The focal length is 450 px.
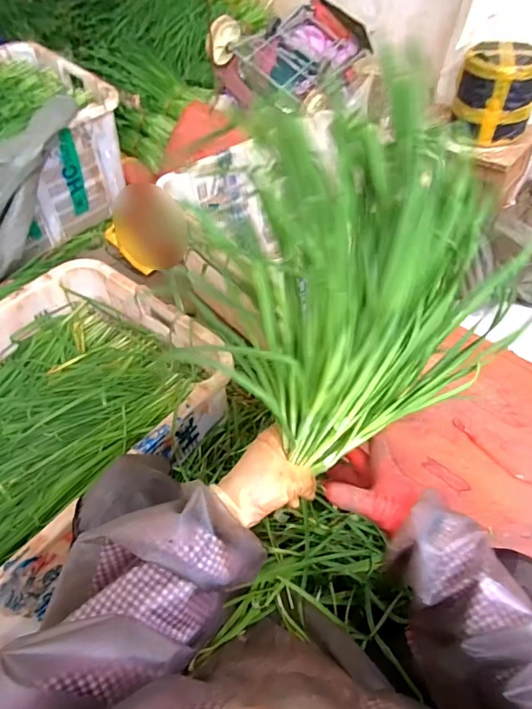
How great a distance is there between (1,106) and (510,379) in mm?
1496

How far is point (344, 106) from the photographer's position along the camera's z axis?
1.657m

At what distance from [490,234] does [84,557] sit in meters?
1.443

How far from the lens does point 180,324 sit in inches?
34.49

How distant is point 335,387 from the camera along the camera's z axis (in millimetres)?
413

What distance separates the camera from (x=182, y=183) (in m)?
1.307

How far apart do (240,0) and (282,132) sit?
87.6 cm

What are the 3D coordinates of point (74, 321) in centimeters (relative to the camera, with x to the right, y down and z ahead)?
(-40.2, -6.0, 99.3)

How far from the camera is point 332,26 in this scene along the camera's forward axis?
5.901 feet

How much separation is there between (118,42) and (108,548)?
2.179m

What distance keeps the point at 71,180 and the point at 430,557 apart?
143.9 centimetres

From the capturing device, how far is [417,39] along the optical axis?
178.9cm

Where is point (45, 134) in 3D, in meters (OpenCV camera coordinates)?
(-0.538, -0.529, 1.221)

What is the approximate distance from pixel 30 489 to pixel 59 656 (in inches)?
22.08

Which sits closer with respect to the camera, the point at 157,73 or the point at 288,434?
the point at 288,434

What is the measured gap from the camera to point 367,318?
0.419m

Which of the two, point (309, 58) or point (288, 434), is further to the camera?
point (309, 58)

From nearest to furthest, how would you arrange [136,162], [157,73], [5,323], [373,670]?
[373,670] → [5,323] → [136,162] → [157,73]

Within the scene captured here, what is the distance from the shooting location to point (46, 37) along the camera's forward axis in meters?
2.029

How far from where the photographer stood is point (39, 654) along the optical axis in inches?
11.51

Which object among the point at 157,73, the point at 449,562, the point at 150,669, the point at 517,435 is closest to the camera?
the point at 150,669

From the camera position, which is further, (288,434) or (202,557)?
(288,434)

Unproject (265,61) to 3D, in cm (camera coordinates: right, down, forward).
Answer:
(0.7, -96.8, 164.8)
